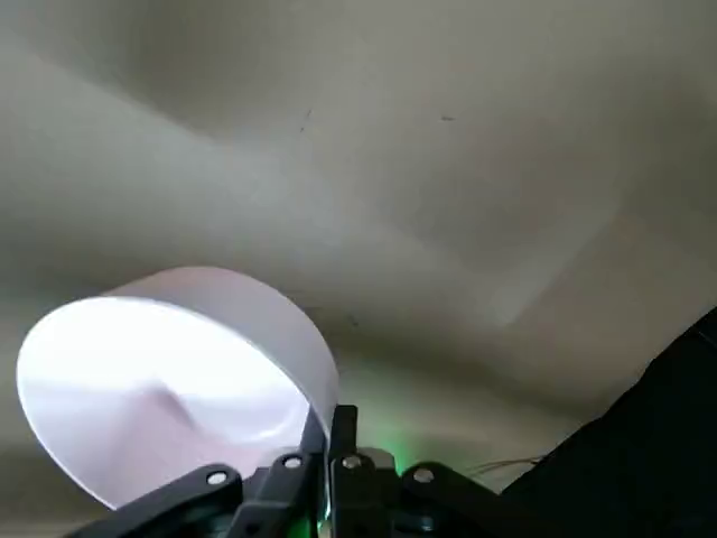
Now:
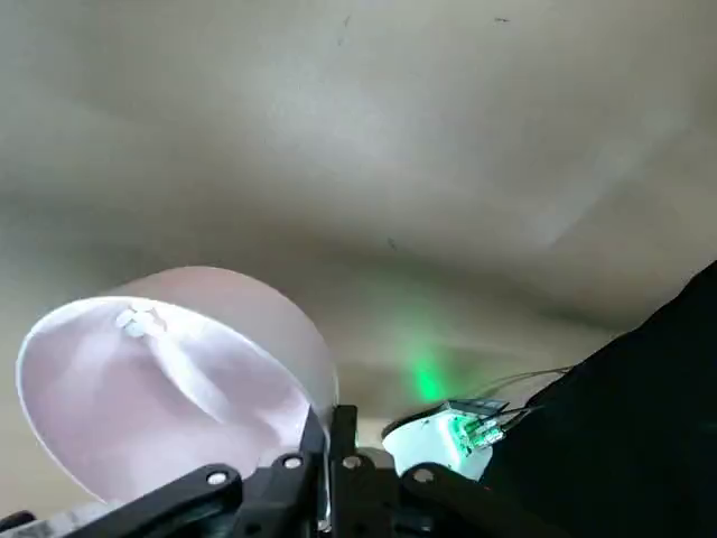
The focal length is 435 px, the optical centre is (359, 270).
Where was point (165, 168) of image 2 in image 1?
[131, 238]
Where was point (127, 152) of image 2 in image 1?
[95, 221]
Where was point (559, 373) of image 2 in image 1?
[530, 464]
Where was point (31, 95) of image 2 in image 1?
[9, 164]
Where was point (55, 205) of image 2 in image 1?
[15, 269]
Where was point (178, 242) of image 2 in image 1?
hidden
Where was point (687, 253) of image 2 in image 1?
[639, 339]
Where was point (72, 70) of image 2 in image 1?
[52, 144]
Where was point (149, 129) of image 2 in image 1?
[120, 200]
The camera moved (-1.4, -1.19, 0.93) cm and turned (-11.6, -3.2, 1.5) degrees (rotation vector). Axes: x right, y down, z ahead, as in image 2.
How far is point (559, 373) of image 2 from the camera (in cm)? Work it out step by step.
Same point in image 1: (530, 464)
Lens distortion: small
With the camera's turn undone = (530, 464) rotated by (11.6, 3.2, -1.5) degrees = (550, 365)
Disparity in x = 550 - 559 = -9 px, too small to triangulate
Depth by eye ~ 76.8 cm
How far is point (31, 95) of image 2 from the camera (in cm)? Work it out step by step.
Same point in image 1: (9, 164)
Lens distortion: small
With the camera's turn undone = (9, 164) rotated by (11.6, 3.2, -1.5) degrees = (21, 81)
Disparity in y = 81 - 95 = -14 px
Pixels from centre = 81 - 270 = -189 px
Depth = (focal length * move down - pixels from centre * move ahead) / disparity = (435 * (-1.19) - (-189) * 0.93) / (-14) = (-517.65 - (-175.77)) / (-14) = -341.88 / (-14) = 24.4 cm
